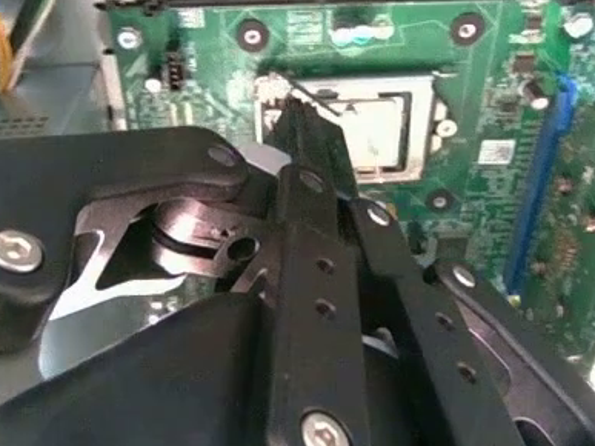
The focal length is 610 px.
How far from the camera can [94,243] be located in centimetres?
9.7

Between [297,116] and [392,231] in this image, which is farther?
[297,116]

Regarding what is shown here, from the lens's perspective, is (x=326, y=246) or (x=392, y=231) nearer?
(x=326, y=246)

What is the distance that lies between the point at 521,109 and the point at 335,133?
0.364 feet

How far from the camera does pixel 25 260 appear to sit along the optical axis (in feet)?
0.24

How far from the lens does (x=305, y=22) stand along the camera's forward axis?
0.685ft

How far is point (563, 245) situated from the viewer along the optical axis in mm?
231

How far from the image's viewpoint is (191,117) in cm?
23.0

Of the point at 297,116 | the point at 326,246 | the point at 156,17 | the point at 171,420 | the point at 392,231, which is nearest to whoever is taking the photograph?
the point at 171,420

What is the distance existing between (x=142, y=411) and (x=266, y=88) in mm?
168

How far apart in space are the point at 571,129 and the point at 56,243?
196 millimetres

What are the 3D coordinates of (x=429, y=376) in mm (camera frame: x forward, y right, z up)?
(87, 18, -21)

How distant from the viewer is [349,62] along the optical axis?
0.719 feet

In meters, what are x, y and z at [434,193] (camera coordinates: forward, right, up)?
(0.258, 0.057, 0.013)

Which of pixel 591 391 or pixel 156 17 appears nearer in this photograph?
pixel 591 391

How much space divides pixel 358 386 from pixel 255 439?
1.6 centimetres

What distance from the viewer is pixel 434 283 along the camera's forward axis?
0.402ft

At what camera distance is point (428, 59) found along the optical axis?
0.22 meters

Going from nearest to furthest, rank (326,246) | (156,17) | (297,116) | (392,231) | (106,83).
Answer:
(326,246)
(392,231)
(297,116)
(156,17)
(106,83)

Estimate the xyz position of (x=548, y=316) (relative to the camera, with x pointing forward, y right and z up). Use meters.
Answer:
(0.249, 0.099, -0.036)

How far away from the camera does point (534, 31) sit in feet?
0.70

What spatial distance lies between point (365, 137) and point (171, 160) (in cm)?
13.6

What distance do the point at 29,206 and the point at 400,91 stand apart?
16.7 centimetres
